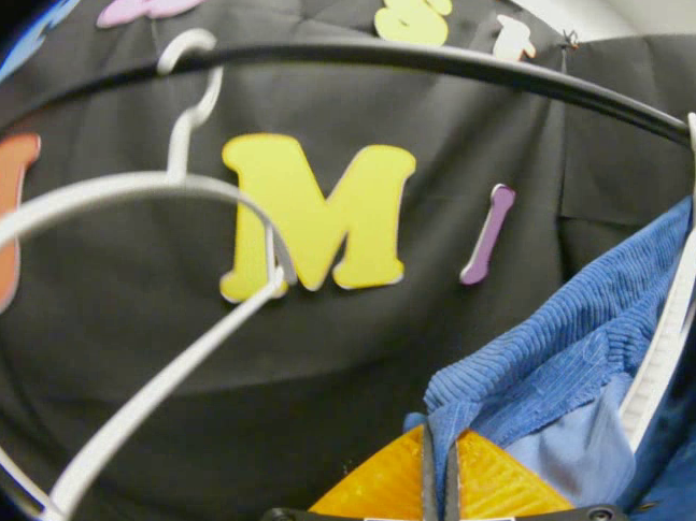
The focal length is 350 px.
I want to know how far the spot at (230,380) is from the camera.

20.7 in

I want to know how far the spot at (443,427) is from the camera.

4.5 in

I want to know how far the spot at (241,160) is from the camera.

18.6 in

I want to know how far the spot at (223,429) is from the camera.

21.2 in

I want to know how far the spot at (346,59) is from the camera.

5.2 in

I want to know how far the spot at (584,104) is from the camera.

5.0 in

